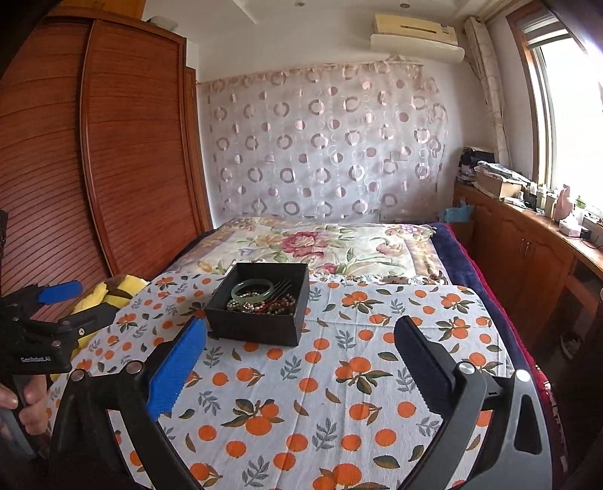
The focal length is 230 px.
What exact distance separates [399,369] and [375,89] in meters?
2.152

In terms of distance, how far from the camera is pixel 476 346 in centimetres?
23.5

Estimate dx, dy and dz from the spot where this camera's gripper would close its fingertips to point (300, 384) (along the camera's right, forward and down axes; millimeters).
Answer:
(0, 110, 114)

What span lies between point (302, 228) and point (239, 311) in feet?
3.737

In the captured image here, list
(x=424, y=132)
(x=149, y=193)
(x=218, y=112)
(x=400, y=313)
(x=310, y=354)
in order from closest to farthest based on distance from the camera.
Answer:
(x=310, y=354), (x=400, y=313), (x=149, y=193), (x=424, y=132), (x=218, y=112)

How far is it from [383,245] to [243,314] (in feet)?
3.341

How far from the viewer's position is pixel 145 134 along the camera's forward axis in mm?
858

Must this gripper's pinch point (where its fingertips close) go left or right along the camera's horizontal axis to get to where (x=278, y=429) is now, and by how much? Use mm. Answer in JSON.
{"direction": "left", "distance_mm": 23}

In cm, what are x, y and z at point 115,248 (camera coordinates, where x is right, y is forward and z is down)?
(-79.7, 77.0, -2.7)

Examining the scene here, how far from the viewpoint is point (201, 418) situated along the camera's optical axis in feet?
0.640

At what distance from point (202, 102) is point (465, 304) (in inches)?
103.45

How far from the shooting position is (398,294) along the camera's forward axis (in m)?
0.366

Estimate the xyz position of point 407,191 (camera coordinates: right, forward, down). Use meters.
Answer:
(0.990, 1.923, -0.580)

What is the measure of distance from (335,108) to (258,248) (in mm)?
1457

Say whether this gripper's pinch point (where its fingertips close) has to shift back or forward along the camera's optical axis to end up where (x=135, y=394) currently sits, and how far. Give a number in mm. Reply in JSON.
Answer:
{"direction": "back", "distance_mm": 80}

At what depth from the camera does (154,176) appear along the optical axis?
98.2cm

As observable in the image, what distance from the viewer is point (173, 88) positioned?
0.954 m

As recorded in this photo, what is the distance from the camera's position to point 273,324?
0.909 ft

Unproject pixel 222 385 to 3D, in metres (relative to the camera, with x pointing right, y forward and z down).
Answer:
(-0.094, 0.239, 0.159)

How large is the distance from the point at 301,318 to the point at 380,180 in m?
1.961

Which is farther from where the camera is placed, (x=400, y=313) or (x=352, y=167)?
(x=352, y=167)

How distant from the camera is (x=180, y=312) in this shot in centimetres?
36.8

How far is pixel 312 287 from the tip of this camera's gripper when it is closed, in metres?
0.284

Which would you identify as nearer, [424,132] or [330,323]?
[330,323]

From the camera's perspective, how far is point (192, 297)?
1.343 feet

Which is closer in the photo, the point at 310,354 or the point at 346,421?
the point at 346,421

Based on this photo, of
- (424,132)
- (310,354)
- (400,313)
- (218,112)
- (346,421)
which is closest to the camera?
(346,421)
